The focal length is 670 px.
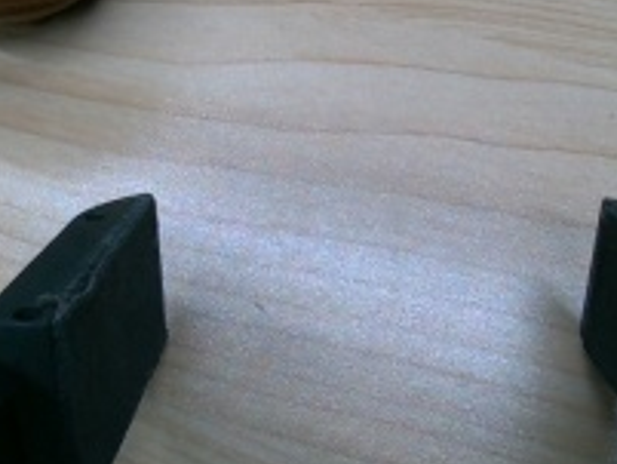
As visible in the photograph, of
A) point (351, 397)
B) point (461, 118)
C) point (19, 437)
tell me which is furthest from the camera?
point (461, 118)

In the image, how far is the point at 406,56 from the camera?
0.131m

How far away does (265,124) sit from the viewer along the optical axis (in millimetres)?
124

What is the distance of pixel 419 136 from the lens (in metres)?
0.122

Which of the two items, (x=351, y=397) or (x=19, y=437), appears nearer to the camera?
(x=19, y=437)

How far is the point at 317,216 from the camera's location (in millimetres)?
115

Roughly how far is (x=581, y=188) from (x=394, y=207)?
1.32 inches

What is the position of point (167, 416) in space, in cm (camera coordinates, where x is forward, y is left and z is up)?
(10.0, 2.1, -2.7)

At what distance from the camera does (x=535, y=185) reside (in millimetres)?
117

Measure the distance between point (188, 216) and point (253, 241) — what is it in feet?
0.040

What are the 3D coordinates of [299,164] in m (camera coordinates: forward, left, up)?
(0.120, 0.002, 0.012)

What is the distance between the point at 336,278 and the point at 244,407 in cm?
2.5

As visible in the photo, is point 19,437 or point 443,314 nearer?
point 19,437

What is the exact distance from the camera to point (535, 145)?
12.1 cm

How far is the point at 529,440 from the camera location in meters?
0.097

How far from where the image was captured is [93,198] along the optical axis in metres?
0.117

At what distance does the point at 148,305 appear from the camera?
0.280ft

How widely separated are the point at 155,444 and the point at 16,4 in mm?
82

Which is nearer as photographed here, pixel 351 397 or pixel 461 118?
pixel 351 397

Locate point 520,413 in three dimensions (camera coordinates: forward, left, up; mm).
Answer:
(99, -32, -27)

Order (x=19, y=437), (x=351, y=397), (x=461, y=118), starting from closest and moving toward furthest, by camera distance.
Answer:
(x=19, y=437) → (x=351, y=397) → (x=461, y=118)

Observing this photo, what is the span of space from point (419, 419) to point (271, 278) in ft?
0.105
